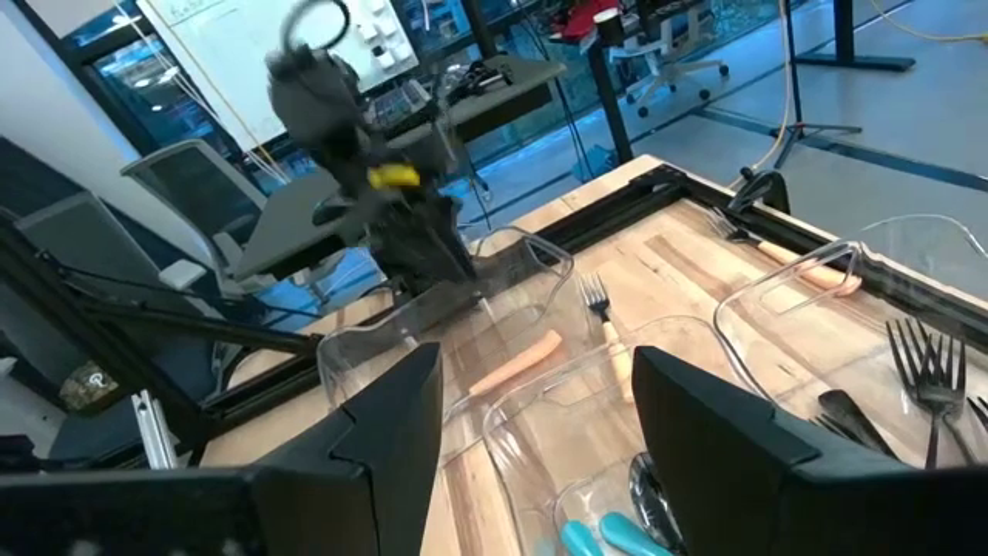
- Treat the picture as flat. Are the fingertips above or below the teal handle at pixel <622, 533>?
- Above
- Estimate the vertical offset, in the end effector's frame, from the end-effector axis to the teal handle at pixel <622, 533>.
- 0.232 m down
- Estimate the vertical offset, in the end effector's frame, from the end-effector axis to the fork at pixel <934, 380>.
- 0.134 m down
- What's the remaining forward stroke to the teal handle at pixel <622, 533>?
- 0.166 m
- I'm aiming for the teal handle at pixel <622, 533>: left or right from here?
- Right
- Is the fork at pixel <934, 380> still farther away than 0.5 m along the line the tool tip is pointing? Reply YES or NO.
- NO
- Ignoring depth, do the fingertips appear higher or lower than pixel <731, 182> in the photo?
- Lower
